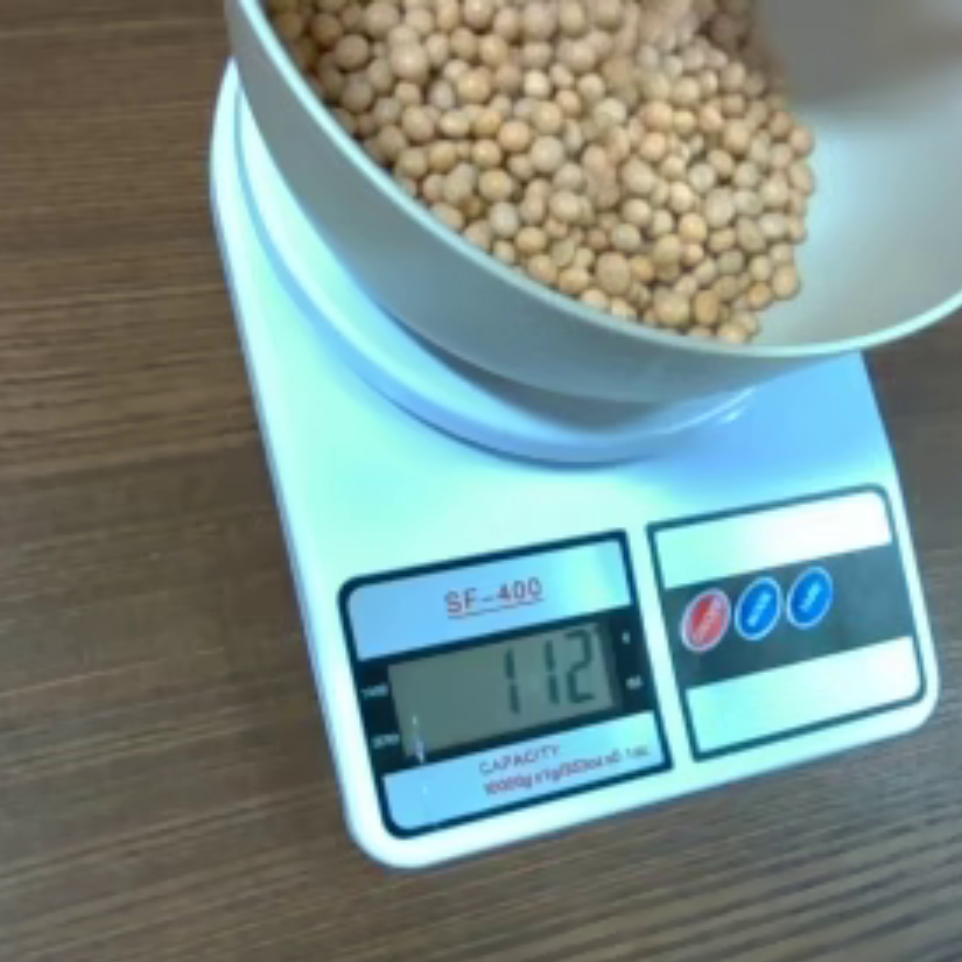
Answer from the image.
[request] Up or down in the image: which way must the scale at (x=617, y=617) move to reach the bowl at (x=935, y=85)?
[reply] up
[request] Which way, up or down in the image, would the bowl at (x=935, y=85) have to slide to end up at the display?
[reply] down
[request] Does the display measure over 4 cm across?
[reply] no
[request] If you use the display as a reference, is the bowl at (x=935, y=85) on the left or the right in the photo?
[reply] right
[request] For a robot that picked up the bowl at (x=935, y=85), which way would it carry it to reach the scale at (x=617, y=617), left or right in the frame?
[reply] left
